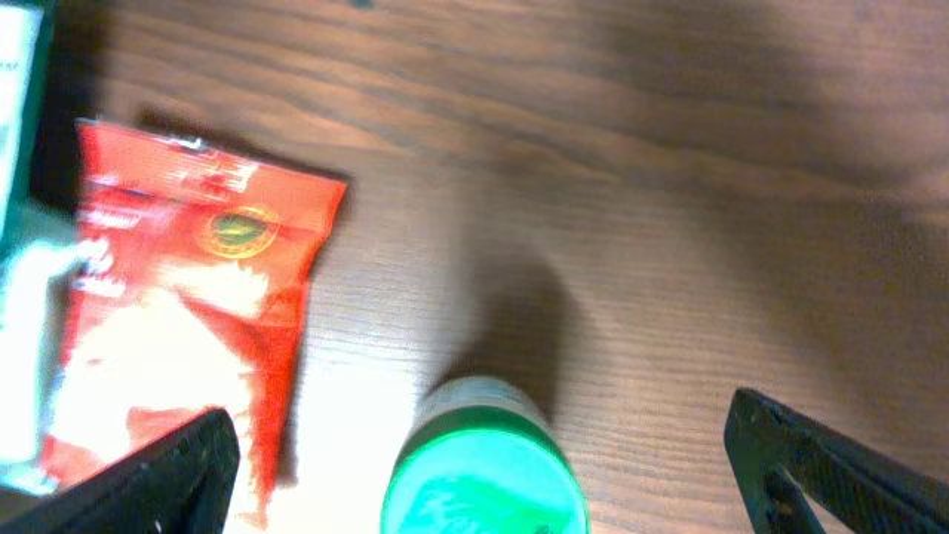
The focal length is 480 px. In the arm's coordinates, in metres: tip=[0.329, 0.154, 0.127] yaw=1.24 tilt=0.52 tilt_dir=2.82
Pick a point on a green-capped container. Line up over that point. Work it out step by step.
Green-capped container: at (482, 475)
Where the gripper would land: (471, 364)
Offset right in the picture ≈ 0.003 m
Offset up in the picture ≈ -0.022 m
Picture right, in the arm's axes = (cos(yaw), sin(yaw)) = (cos(1.24), sin(1.24)) = (0.325, 0.946)
Picture up, in the arm's axes = (-sin(yaw), cos(yaw)) = (-0.946, 0.325)
Move = offset right · picture right + offset up · picture up = 0.003 · (0.325, 0.946) + (-0.022) · (-0.946, 0.325) = (0.022, -0.004) m
New position = tip + move = (0.329, 0.154) + (0.022, -0.004) = (0.351, 0.150) m
Length of the move = √(0.022² + (-0.004)²) = 0.022 m
Lined up before moving (within 0.02 m)? 0.022 ≥ 0.02, so no
